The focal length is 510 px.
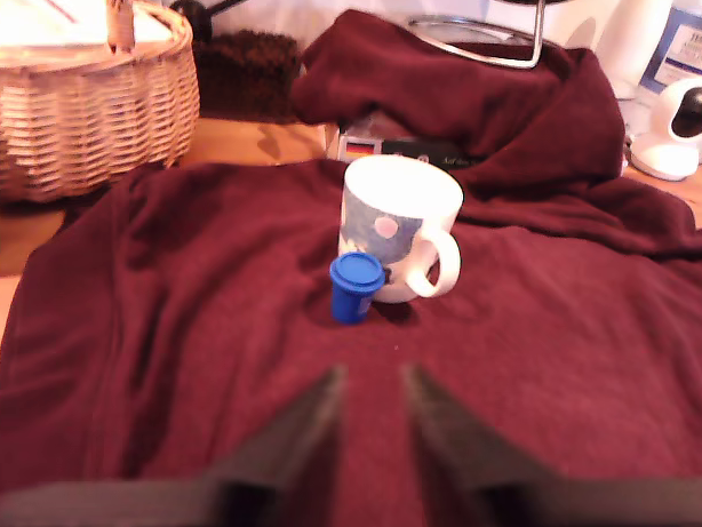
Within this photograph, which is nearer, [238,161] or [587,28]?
[238,161]

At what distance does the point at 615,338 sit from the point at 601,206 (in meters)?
0.18

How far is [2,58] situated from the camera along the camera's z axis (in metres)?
0.32

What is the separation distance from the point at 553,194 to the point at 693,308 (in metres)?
0.16

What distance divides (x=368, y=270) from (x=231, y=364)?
104 millimetres

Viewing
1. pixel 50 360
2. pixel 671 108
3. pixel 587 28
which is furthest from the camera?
pixel 587 28

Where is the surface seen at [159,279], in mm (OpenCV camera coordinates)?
(-126, 11, 341)

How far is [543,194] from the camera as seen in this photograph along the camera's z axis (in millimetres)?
507

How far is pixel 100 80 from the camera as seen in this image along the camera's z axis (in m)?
0.36

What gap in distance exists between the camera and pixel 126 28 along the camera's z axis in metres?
0.36

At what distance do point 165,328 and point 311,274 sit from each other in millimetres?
113

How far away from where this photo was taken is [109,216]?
355 millimetres

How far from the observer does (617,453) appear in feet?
0.99

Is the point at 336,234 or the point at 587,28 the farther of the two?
the point at 587,28

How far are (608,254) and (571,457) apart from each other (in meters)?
0.25

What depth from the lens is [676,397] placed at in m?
0.34

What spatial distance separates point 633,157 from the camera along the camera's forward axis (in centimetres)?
68.0

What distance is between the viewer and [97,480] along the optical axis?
23.6 cm

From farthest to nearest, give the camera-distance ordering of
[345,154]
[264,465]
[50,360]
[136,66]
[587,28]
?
1. [587,28]
2. [345,154]
3. [136,66]
4. [50,360]
5. [264,465]

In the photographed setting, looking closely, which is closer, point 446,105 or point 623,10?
point 446,105

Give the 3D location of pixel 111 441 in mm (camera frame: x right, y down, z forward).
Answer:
(-115, 86, 249)

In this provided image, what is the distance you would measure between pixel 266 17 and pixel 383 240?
403 mm

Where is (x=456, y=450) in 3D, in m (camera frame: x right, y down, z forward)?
(0.017, 0.031, 0.084)
